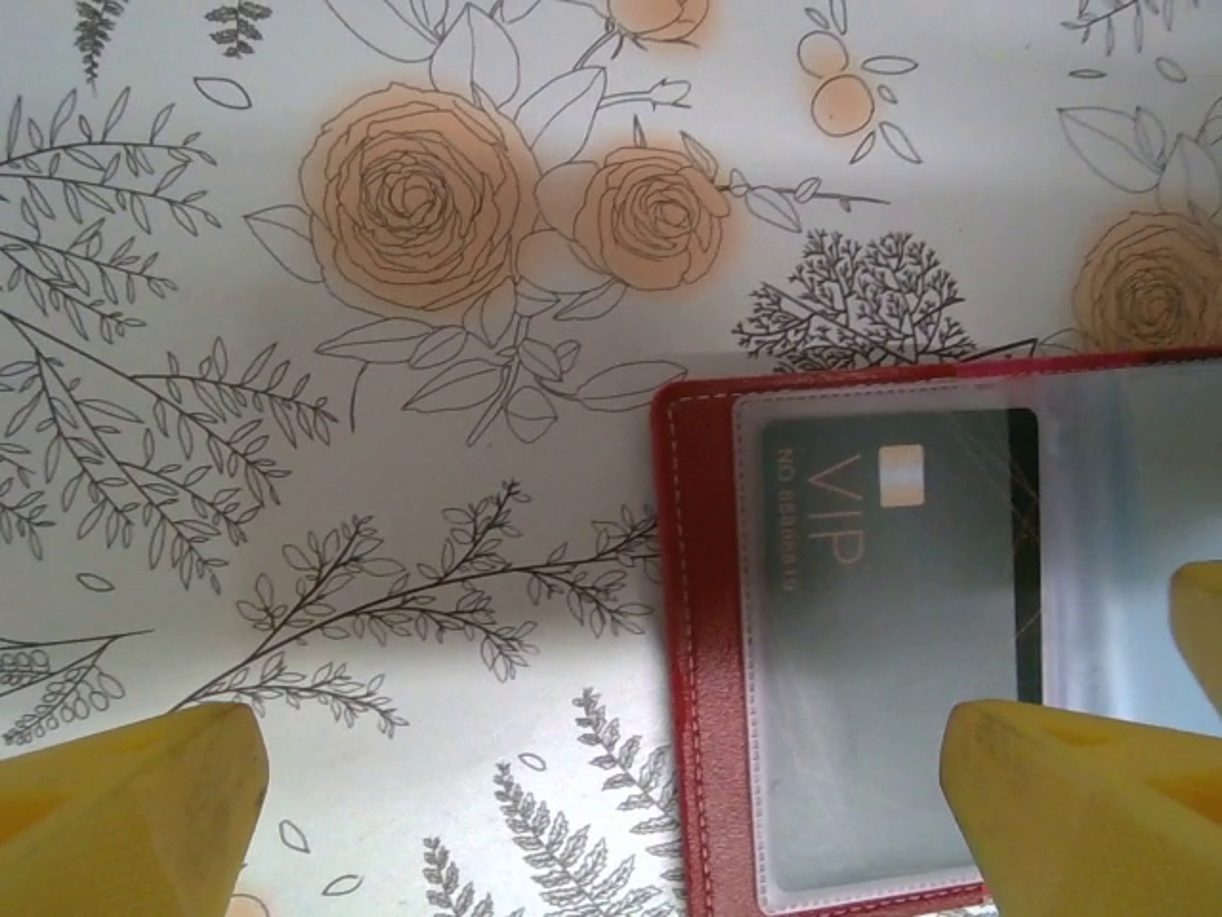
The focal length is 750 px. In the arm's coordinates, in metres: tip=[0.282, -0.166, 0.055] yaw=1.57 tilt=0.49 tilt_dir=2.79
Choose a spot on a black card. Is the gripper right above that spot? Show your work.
Black card: at (898, 574)
Spot straight below the gripper: (589, 650)
Gap right in the image ≈ 0.057 m
Gap up in the image ≈ 0.013 m
Image right, in the arm's axes = (cos(yaw), sin(yaw)) = (cos(1.57), sin(1.57)) = (0.001, 1.000)
Image up, in the arm's axes = (-sin(yaw), cos(yaw)) = (-1.000, 0.001)
Move = gap right × image right + gap up × image up = 0.057 × (0.001, 1.000) + 0.013 × (-1.000, 0.001) = (-0.013, 0.057) m
Goal = tip + move = (0.282, -0.166) + (-0.013, 0.057) = (0.269, -0.109) m
Length of the move = √((-0.013)² + 0.057²) = 0.058 m
Lined up (within 0.02 m)? 0.058 ≥ 0.02, so no
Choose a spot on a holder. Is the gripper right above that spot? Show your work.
Holder: at (692, 669)
Spot straight below the gripper: (589, 650)
Gap right in the image ≈ 0.019 m
Gap up in the image ≈ -0.004 m
Image right, in the arm's axes = (cos(yaw), sin(yaw)) = (cos(1.57), sin(1.57)) = (0.001, 1.000)
Image up, in the arm's axes = (-sin(yaw), cos(yaw)) = (-1.000, 0.001)
Move = gap right × image right + gap up × image up = 0.019 × (0.001, 1.000) + (-0.004) × (-1.000, 0.001) = (0.004, 0.019) m
Goal = tip + move = (0.282, -0.166) + (0.004, 0.019) = (0.286, -0.147) m
Length of the move = √(0.004² + 0.019²) = 0.019 m
Lined up (within 0.02 m)? 0.019 < 0.02, so yes
